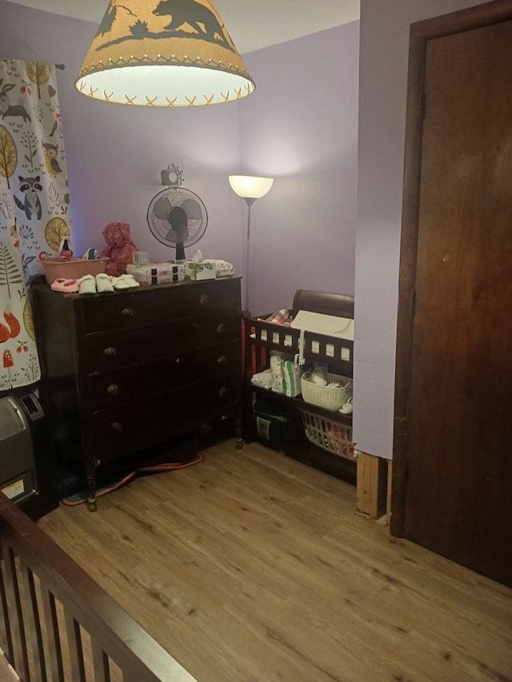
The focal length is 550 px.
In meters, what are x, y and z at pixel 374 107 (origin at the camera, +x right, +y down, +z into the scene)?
(0.47, -0.93, 2.20)

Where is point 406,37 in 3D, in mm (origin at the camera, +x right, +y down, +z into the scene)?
(560, -1129, 2051)

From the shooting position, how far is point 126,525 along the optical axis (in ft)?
8.40

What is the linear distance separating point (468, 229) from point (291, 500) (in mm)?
1531

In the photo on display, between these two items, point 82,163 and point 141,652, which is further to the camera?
point 82,163

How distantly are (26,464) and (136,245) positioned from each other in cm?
137

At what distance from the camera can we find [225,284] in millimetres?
3057

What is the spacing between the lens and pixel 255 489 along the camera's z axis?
2.85 metres

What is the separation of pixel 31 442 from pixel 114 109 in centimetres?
181

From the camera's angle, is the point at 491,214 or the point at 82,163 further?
the point at 82,163

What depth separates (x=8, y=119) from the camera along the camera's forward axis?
8.45 feet

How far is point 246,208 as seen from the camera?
3742 millimetres

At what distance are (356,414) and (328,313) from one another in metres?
0.85

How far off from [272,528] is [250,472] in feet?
1.79

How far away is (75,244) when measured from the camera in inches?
117

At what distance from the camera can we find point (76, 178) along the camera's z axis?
2.93m

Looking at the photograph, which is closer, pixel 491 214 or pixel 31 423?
pixel 491 214

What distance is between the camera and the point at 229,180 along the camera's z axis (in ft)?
11.3

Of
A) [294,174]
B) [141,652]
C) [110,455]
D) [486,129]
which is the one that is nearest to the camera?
[141,652]

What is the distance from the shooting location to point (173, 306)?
2.84 metres

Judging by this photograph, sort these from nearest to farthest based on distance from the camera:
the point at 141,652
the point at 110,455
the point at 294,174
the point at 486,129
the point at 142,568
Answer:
the point at 141,652, the point at 486,129, the point at 142,568, the point at 110,455, the point at 294,174

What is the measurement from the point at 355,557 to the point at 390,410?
632 millimetres

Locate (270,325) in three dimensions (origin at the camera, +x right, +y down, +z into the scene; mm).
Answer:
(80, -86, 3135)
